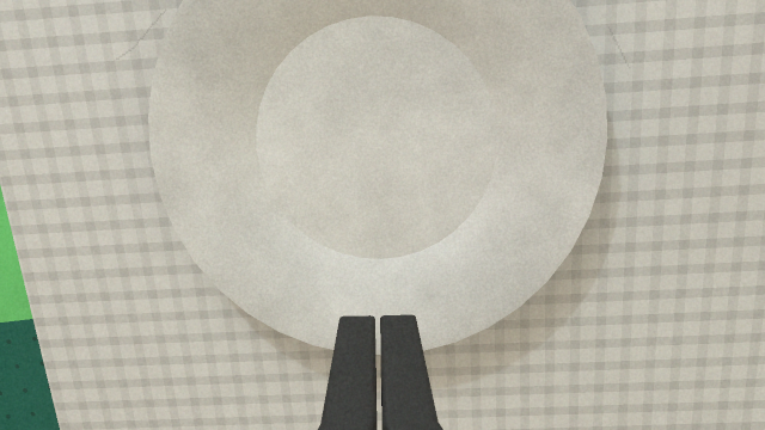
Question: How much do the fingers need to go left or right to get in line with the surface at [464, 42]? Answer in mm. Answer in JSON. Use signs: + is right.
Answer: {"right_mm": 30}

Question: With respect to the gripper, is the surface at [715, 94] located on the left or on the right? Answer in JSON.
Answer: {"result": "right"}

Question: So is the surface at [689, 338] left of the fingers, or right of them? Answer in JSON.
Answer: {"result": "right"}

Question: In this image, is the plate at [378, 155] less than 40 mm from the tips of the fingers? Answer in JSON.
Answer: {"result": false}

